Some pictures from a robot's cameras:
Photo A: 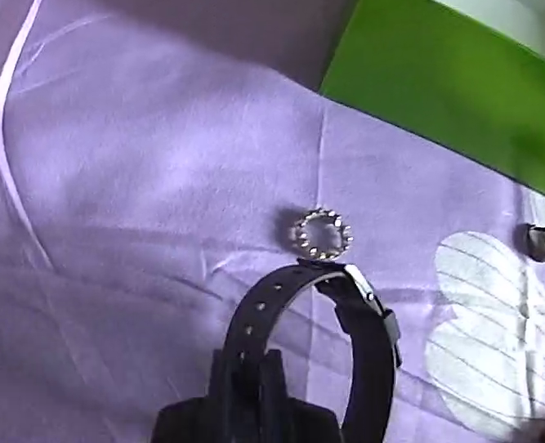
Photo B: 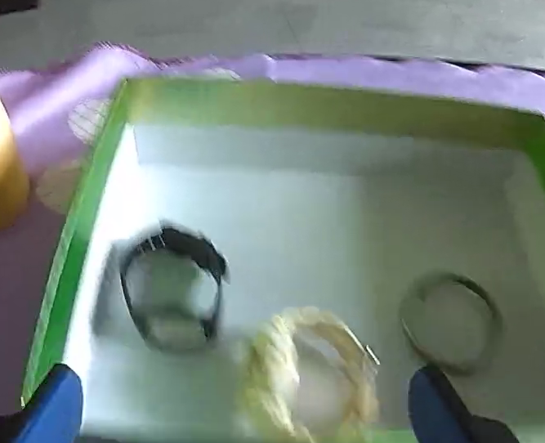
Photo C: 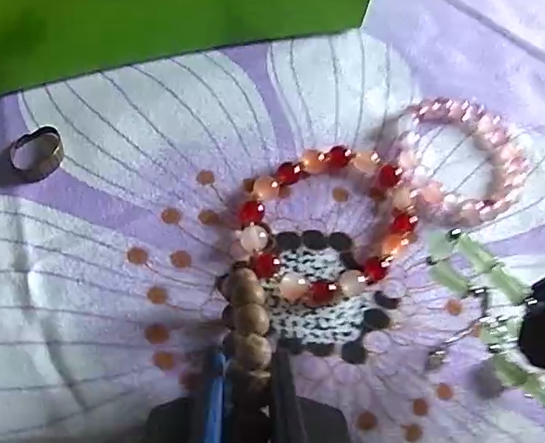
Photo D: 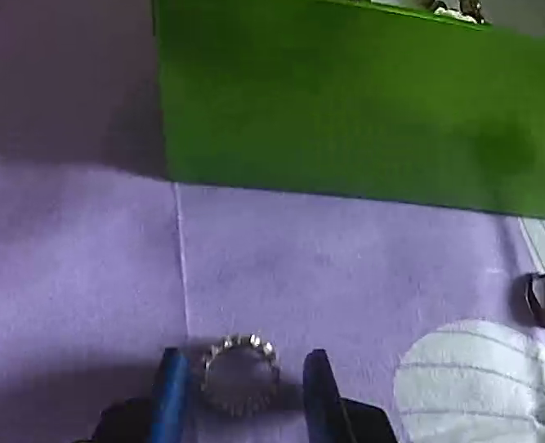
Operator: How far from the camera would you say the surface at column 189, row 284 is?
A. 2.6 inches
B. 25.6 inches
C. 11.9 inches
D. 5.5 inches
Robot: D
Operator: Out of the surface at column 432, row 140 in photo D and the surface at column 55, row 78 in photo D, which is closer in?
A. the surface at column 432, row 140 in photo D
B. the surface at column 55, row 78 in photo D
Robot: A
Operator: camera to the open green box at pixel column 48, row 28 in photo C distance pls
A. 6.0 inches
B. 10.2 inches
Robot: A
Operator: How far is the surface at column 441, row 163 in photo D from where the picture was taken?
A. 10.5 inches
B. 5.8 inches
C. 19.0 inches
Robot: B
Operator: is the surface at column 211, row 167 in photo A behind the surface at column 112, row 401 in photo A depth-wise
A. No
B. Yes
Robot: B
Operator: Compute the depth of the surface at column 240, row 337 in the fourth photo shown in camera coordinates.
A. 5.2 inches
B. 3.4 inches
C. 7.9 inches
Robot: A
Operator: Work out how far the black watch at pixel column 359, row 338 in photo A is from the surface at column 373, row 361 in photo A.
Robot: 0.3 inches.
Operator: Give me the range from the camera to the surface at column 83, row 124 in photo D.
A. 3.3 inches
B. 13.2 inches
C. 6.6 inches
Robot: C
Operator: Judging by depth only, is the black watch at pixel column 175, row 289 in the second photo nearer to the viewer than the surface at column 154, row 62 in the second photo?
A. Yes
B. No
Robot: A
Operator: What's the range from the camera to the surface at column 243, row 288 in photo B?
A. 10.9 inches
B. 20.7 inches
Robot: A
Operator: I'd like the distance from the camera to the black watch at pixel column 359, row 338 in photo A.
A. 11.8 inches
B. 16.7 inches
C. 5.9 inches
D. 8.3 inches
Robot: C
